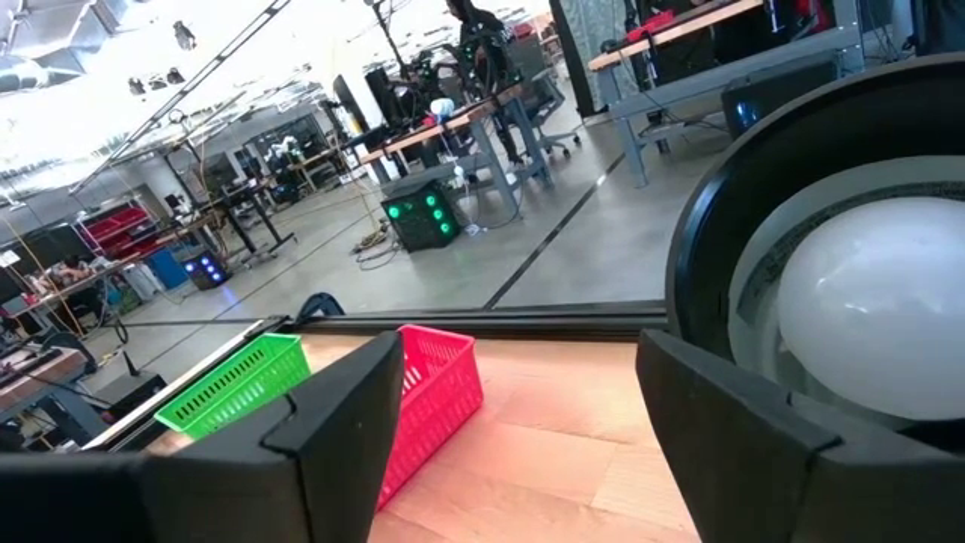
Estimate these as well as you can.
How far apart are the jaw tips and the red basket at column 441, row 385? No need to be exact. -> 0.27 metres.
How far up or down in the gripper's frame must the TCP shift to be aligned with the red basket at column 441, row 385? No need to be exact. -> 0.16 metres down.
